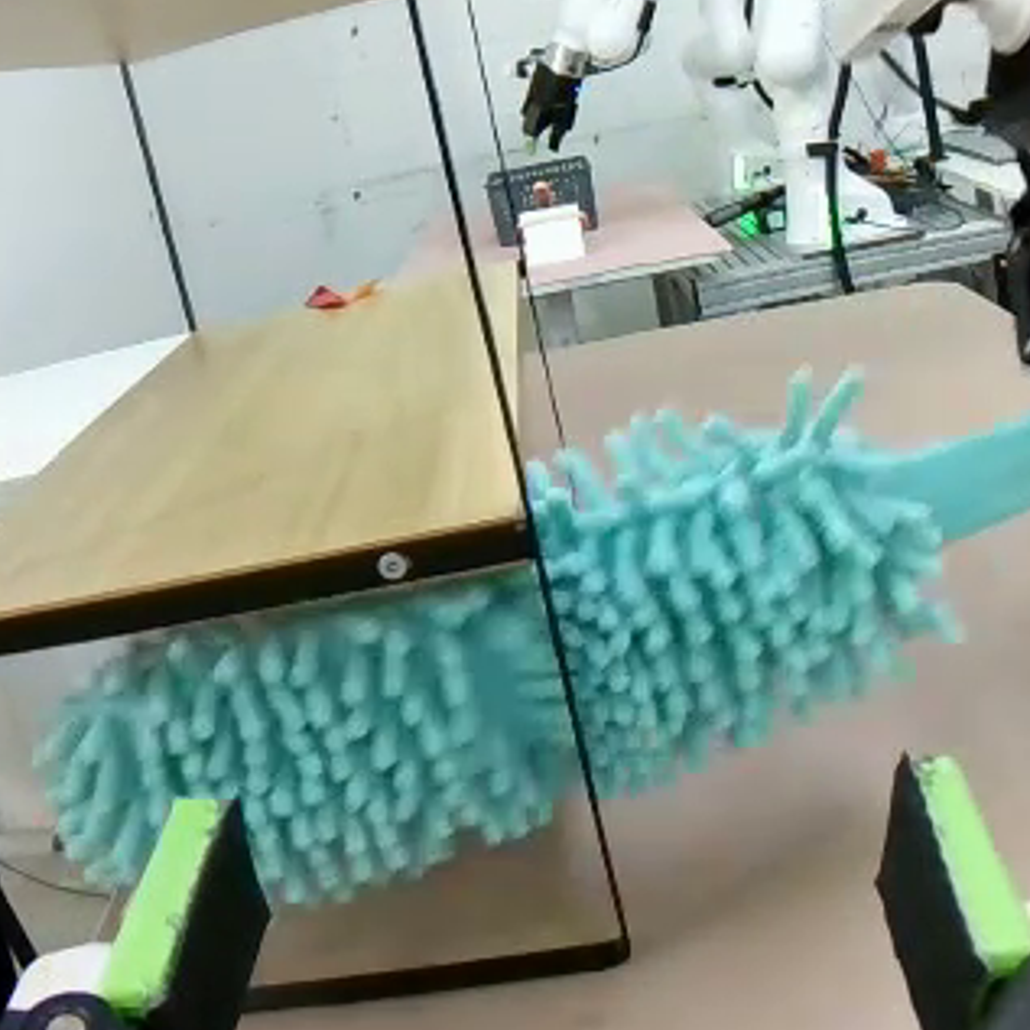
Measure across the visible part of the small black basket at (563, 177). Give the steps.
Real size ≈ 19.7 cm
Edge pixels: (491, 211), (593, 190)
Size in the image = √((593 − 491)² + (211 − 190)²) = 104 px
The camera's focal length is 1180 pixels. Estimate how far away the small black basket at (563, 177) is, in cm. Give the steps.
Depth = focal length × real size / size in the image = 1180 × 19.7 / 104 = 223.5 cm
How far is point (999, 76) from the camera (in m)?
0.357
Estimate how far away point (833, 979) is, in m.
0.326
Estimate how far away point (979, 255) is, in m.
1.891
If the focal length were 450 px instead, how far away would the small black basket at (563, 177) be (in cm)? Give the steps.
Depth = focal length × real size / size in the image = 450 × 19.7 / 104 = 85.2 cm
